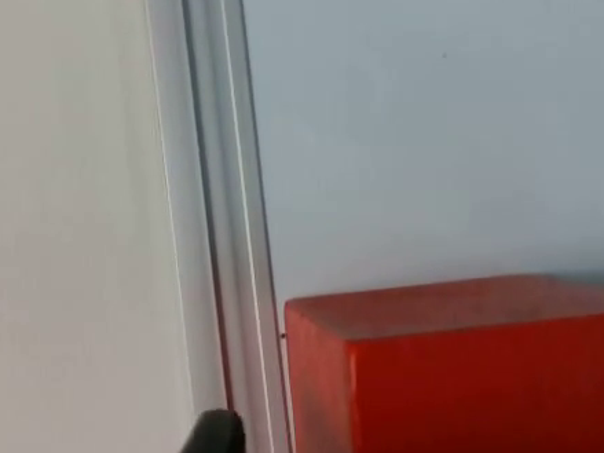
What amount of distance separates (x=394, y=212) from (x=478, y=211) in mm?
18

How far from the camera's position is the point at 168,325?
0.532 ft

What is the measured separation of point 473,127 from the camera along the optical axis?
0.173m

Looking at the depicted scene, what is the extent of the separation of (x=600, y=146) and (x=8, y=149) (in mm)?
119

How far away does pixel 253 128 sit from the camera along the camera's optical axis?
163 mm

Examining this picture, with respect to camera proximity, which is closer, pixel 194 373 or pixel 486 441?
pixel 486 441

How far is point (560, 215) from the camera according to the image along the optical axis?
177 millimetres

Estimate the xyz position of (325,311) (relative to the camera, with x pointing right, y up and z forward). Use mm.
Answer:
(4, -14, 142)

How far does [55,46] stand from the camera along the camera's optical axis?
0.526 ft

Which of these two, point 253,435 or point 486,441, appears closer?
point 486,441

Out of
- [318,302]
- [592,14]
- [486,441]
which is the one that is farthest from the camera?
[592,14]

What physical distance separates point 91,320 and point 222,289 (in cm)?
2.6

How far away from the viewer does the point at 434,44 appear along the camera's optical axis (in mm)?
171

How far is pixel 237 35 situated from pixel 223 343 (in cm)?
6.0

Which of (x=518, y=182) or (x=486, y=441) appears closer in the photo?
(x=486, y=441)

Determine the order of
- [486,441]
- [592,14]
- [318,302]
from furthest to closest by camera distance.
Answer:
1. [592,14]
2. [318,302]
3. [486,441]

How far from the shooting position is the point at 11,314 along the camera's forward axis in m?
0.157

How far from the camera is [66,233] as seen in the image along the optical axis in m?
0.160

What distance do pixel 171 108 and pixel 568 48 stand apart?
0.083 m

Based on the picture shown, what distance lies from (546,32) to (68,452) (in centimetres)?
12.7

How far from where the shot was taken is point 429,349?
113 mm

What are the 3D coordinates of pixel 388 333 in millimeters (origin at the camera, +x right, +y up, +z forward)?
(12, -15, 115)

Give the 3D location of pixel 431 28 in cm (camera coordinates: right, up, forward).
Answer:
(2.6, 4.0, 17.1)
